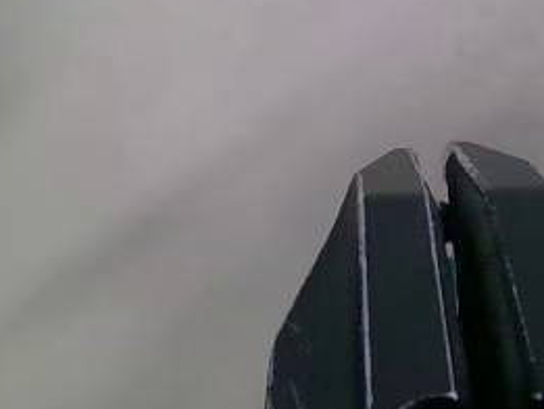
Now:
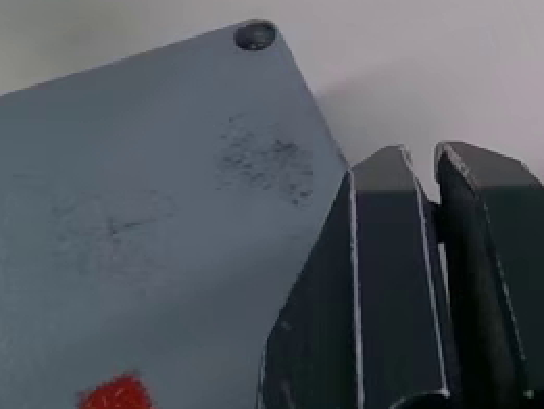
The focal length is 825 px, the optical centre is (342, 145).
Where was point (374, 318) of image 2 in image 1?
on the gripper
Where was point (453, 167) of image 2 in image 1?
on the gripper
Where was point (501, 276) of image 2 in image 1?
on the gripper
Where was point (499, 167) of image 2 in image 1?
on the gripper
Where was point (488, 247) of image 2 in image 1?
on the gripper
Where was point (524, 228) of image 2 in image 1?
on the gripper
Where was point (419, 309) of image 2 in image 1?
on the gripper
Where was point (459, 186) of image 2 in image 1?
on the gripper
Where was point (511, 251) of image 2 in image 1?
on the gripper
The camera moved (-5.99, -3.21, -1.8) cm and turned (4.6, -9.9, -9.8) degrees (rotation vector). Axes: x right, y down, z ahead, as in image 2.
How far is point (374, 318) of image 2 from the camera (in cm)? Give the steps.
Same point in image 1: it moves with the camera, so can't triangulate
Estimated depth ~ 6.5 cm
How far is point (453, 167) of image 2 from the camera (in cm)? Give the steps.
Same point in image 1: it moves with the camera, so can't triangulate
Estimated depth ~ 8.4 cm
